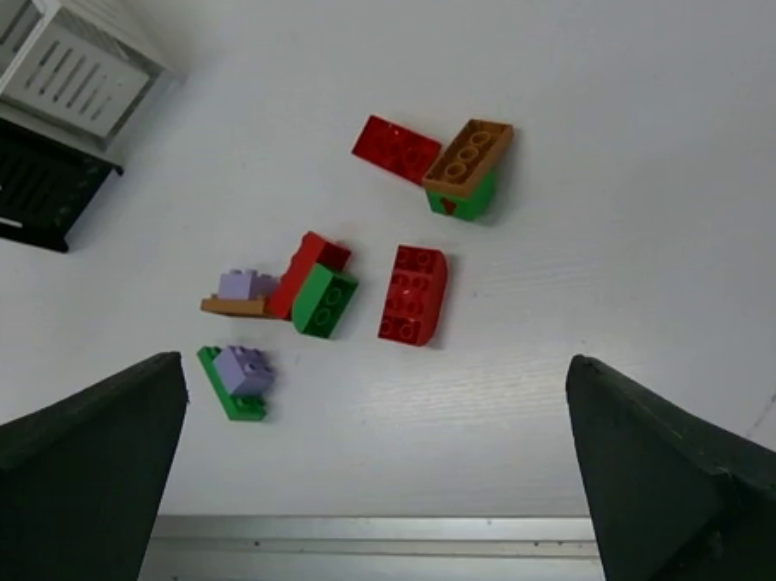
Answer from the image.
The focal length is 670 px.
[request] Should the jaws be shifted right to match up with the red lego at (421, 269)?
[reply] yes
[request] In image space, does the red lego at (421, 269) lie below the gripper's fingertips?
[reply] No.
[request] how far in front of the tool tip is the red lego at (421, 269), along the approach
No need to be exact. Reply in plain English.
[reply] I'd say 21 cm.
